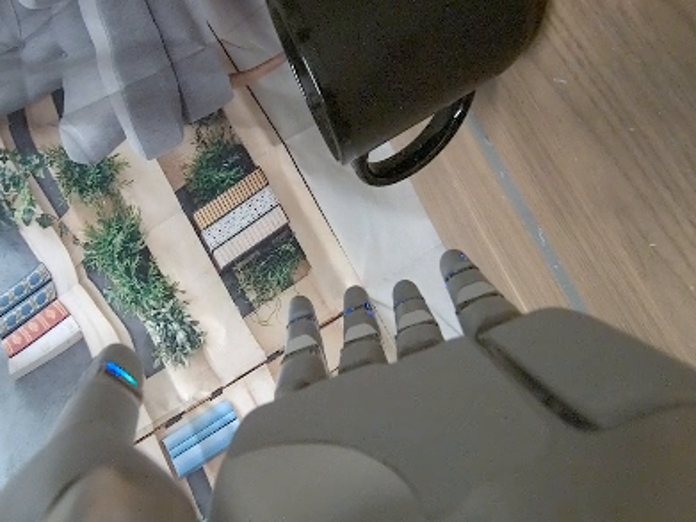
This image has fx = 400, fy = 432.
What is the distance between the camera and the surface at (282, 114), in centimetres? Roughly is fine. around 62 centimetres
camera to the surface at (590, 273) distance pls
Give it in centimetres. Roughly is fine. around 27 centimetres
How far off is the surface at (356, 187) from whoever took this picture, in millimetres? around 597 millimetres
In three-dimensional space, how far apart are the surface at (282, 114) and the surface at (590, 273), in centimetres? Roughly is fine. around 48 centimetres
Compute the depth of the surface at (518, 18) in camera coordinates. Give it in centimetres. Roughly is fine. around 19 centimetres
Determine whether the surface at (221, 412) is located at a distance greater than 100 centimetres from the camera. no
